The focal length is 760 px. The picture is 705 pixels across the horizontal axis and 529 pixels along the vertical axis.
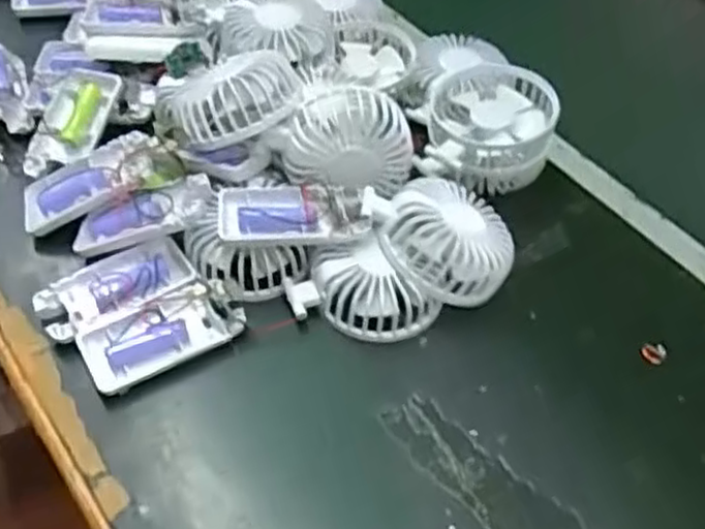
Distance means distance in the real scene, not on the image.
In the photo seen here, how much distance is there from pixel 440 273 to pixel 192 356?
0.519 ft

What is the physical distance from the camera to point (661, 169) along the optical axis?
1340 mm

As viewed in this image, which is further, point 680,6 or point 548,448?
point 680,6

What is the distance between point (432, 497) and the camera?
413 millimetres

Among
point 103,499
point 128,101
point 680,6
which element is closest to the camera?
point 103,499

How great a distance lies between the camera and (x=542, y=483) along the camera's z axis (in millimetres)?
423

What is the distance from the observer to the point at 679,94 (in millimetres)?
1285

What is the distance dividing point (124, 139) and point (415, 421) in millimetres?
267

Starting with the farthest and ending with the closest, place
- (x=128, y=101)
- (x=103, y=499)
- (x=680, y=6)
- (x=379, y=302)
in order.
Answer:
(x=680, y=6) > (x=128, y=101) > (x=379, y=302) > (x=103, y=499)

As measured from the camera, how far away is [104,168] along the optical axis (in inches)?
19.77

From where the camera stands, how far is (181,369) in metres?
0.45

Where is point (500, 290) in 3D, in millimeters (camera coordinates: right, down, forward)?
(96, 17, 491)

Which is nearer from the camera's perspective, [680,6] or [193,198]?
[193,198]

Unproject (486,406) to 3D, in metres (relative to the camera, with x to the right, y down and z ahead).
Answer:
(0.080, 0.085, 0.451)

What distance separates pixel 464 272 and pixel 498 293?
4.4 cm

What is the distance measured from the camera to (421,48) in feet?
1.97

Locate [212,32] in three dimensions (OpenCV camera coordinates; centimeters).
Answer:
(-11.0, -18.2, 59.2)

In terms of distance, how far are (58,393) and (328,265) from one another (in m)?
0.18

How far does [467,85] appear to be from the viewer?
565 millimetres

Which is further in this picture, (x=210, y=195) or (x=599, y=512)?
(x=210, y=195)

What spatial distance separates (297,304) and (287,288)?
0.53 inches

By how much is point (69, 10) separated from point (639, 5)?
977 millimetres

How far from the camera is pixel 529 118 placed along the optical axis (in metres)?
0.55
